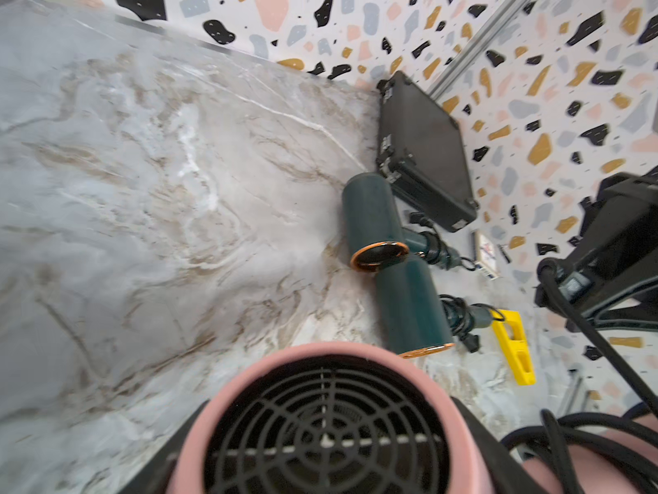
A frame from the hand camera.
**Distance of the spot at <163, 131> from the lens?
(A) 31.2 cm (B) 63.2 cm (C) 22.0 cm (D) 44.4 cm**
A

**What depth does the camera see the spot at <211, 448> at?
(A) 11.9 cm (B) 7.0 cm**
B

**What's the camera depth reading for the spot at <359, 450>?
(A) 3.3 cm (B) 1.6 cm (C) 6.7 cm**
C

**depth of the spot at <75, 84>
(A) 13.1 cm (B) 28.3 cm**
B

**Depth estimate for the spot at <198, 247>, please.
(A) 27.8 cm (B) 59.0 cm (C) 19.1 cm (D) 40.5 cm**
A

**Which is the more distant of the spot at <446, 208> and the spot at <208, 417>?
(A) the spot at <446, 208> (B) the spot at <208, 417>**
A

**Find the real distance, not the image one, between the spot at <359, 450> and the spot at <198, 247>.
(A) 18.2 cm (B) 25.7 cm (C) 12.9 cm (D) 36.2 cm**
B

